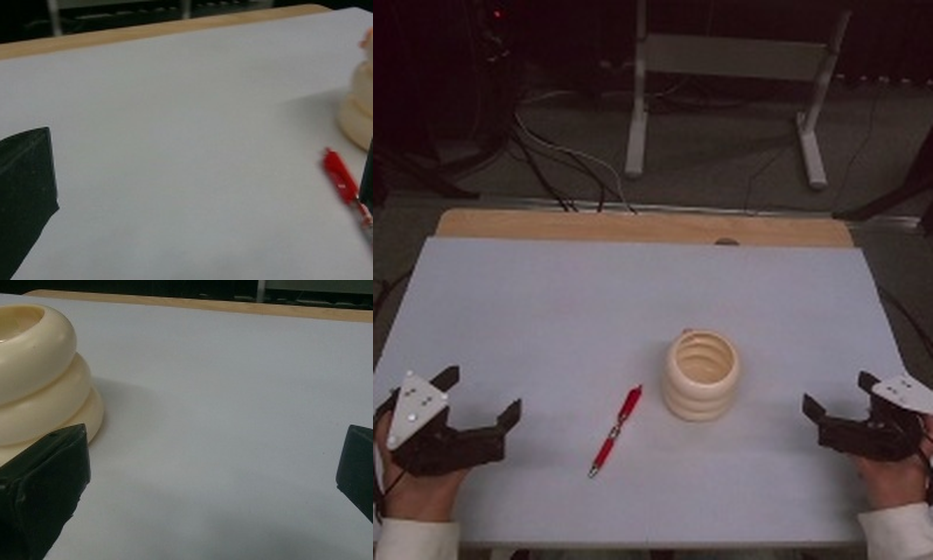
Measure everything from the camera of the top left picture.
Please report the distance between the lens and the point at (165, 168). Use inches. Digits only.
10.3
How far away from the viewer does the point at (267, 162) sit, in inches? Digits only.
10.8
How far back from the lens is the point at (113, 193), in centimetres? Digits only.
23.8
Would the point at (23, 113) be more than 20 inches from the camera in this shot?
no
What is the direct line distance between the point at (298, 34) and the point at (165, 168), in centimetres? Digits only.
37.0
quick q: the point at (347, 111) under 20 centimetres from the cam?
no
